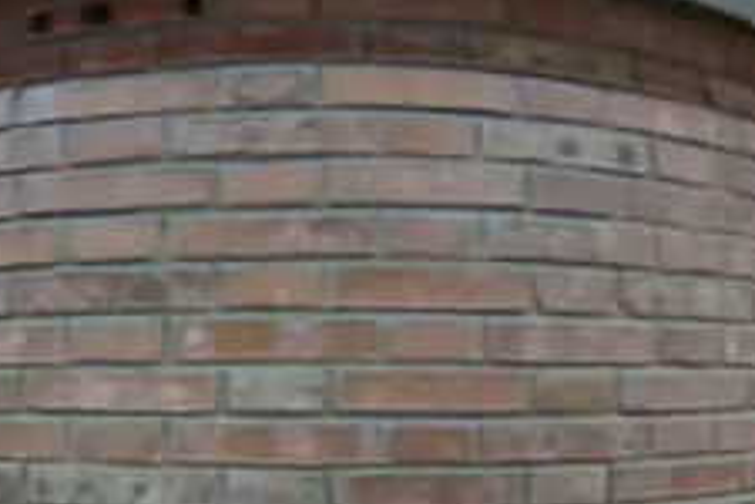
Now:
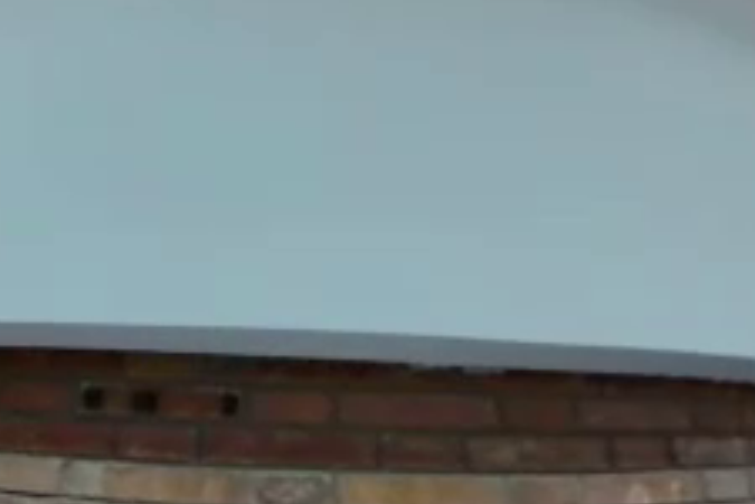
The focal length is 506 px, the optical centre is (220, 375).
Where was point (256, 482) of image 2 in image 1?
[228, 80]
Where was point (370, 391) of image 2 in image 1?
out of view
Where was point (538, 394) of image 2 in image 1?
out of view
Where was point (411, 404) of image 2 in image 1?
out of view
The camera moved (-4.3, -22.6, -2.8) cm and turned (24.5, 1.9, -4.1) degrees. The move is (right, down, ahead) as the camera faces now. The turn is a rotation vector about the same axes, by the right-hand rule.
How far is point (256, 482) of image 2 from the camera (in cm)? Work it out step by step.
Same point in image 1: (228, 80)
Lens distortion: too large to triangulate
Depth ≈ 65.4 cm
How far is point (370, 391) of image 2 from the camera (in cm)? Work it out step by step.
Same point in image 1: out of view, so can't triangulate
Depth ≈ 68.6 cm
